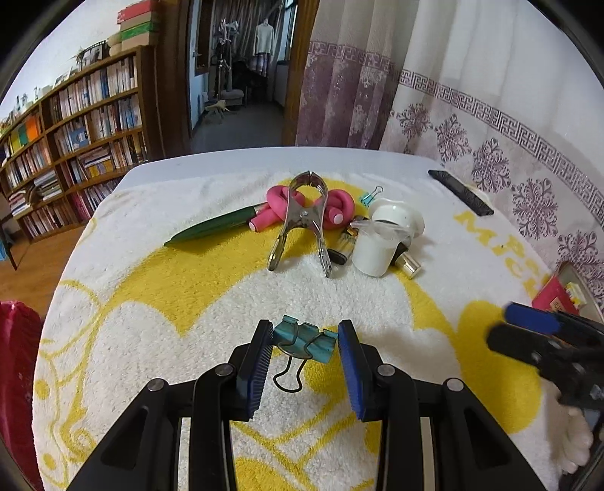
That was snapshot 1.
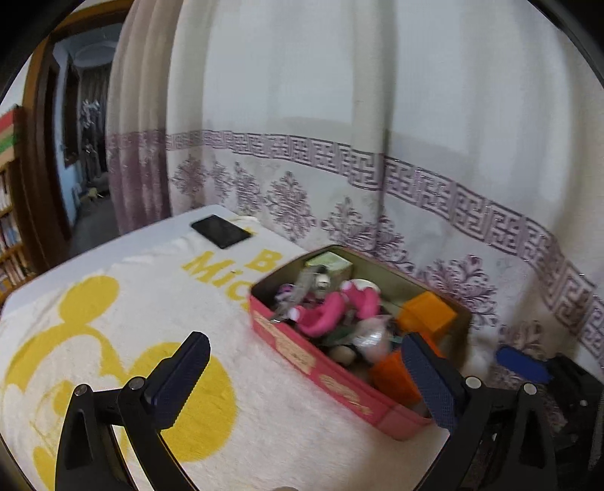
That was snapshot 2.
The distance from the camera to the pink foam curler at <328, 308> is 22.6 centimeters.
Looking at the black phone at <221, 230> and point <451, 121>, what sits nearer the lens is point <451, 121>.
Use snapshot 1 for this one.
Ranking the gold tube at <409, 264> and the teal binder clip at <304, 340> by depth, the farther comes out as the gold tube.
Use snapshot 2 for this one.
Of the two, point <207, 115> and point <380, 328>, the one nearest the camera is point <380, 328>.
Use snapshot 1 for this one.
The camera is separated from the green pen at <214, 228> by 21.8 centimeters.
